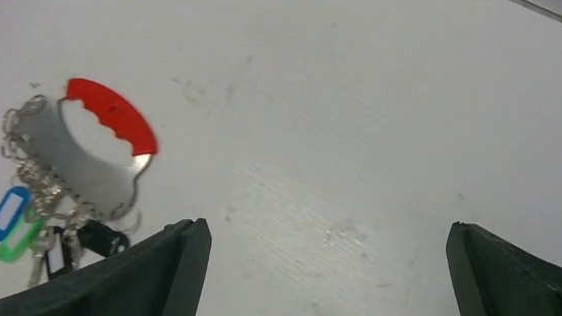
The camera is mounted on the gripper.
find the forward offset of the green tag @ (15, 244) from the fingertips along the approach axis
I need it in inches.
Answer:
4.2 inches
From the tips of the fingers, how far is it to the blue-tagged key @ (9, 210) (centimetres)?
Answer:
34.8 centimetres
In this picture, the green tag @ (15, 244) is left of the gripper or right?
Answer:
Left
